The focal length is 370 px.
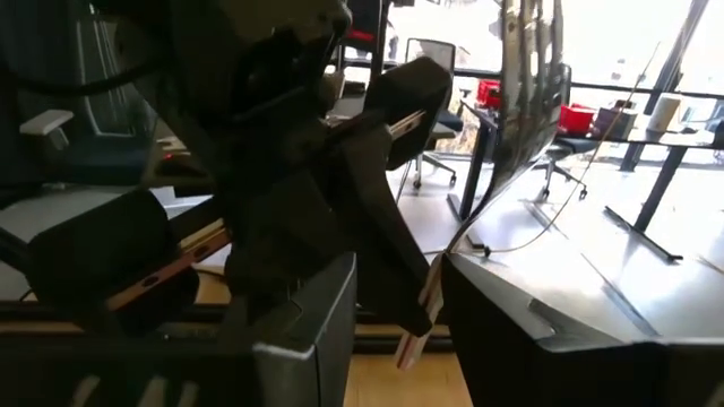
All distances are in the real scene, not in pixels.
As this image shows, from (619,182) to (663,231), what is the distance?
1004 mm

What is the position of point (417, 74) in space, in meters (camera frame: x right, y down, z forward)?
(0.025, -0.066, 0.185)

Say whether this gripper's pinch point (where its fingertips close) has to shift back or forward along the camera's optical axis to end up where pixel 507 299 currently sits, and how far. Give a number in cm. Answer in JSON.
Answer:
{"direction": "back", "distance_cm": 3.4}

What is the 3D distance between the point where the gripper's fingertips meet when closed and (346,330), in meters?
0.032

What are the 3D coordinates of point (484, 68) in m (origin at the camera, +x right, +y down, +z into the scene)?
(1.174, -1.358, 3.668)

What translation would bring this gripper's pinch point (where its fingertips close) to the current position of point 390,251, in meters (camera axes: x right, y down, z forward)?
(-0.001, 0.001, 0.040)

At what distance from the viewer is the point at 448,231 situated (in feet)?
8.552

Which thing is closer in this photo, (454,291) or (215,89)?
(454,291)

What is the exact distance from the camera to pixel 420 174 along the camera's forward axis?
134.99 inches

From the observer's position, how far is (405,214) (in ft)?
9.136

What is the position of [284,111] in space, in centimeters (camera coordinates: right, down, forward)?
(-3.5, -3.9, 15.6)

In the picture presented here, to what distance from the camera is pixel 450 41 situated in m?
3.542

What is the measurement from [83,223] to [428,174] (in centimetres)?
344.3

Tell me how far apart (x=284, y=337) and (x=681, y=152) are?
11.380 feet

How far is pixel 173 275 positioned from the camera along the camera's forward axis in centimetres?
14.0

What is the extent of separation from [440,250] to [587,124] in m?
1.157

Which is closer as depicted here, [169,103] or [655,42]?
[169,103]

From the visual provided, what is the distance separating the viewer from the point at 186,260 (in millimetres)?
141

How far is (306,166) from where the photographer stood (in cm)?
15.4

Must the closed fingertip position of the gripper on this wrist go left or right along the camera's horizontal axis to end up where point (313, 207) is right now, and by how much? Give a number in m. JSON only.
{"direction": "left", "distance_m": 0.032}

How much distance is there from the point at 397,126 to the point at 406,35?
3675mm

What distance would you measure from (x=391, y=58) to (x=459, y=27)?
702mm

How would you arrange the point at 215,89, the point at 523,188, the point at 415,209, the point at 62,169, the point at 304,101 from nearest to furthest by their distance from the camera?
the point at 215,89, the point at 304,101, the point at 62,169, the point at 415,209, the point at 523,188

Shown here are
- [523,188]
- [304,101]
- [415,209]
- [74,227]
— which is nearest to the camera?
[74,227]

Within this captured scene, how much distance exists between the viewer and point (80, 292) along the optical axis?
0.112 meters

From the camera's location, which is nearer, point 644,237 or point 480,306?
point 480,306

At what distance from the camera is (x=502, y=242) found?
103.87 inches
